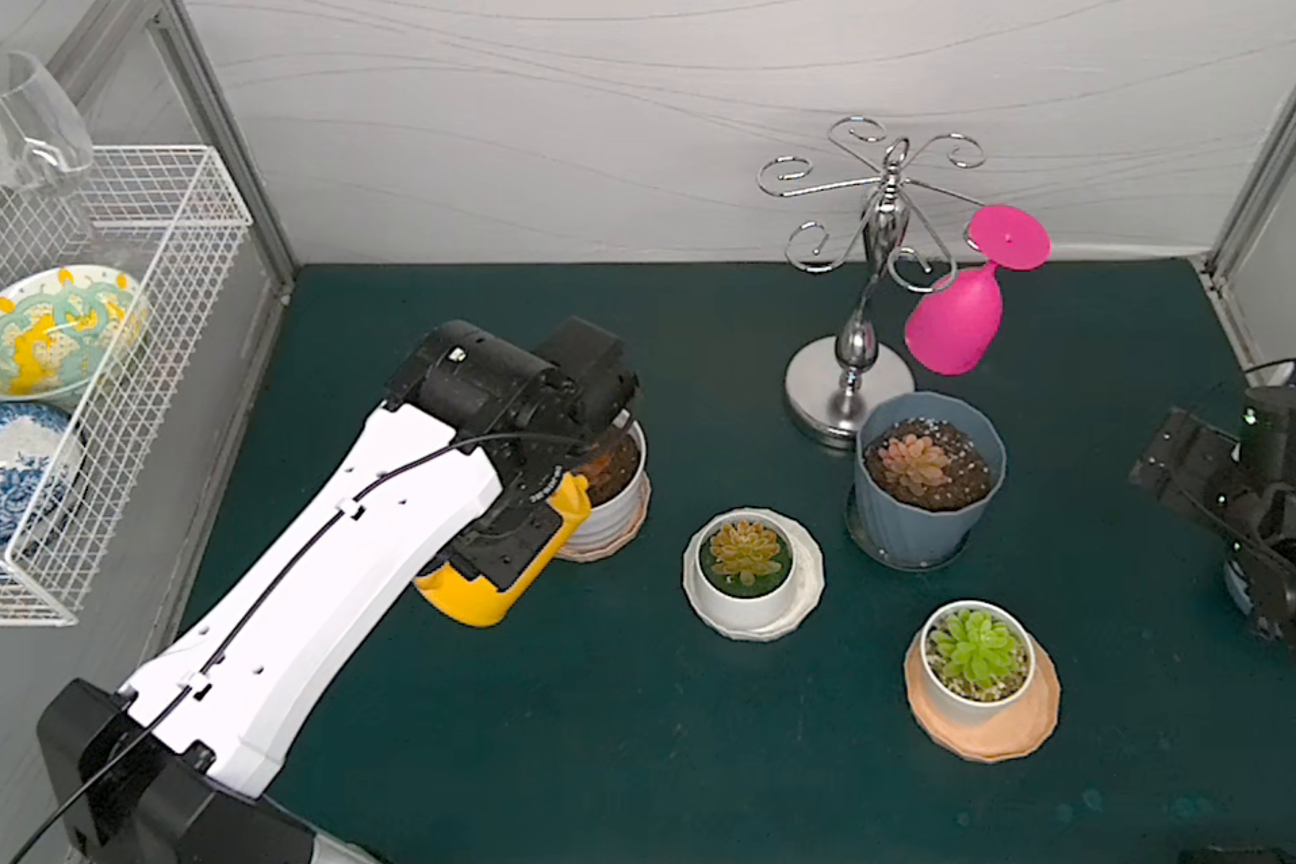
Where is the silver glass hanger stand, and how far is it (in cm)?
(824, 390), 110.0 cm
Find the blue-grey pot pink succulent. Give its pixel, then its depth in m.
(928, 464), 0.930 m
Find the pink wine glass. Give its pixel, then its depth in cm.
(950, 327), 96.7 cm
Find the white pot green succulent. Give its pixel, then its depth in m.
(976, 665), 0.805 m
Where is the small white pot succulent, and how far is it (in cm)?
(756, 575), 89.5 cm
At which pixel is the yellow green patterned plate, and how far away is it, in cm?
(58, 331), 72.4 cm
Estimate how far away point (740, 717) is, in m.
0.881
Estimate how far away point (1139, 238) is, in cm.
127.7
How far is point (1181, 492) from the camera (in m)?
0.731
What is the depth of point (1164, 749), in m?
0.861
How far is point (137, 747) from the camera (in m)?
0.401
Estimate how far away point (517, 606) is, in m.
0.794
